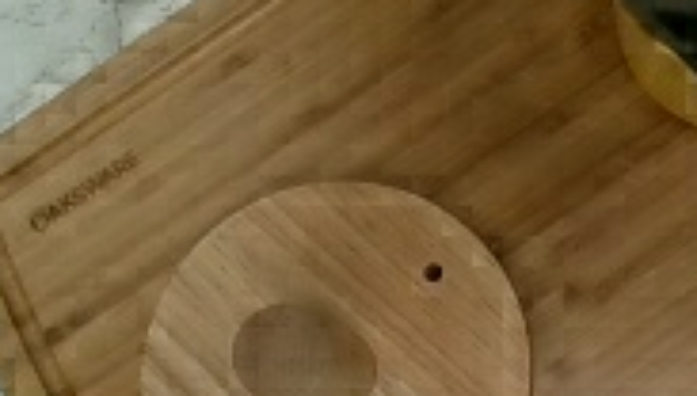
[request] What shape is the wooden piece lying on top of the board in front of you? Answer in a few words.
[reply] Round, partly cut off
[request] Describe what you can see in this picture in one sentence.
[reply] A round wooden disc with a small dark hole and a darker rounded knob-like part rests on a wooden board, with part of a yellow and dark object at the top right and a pale marbled surface at the top left.
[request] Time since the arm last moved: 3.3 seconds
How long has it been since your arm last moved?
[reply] It has been 3.3 seconds since my arm last moved.
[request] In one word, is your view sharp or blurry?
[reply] Blurry
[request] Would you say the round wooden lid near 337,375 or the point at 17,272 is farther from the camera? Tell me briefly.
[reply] Farther: the point at 17,272
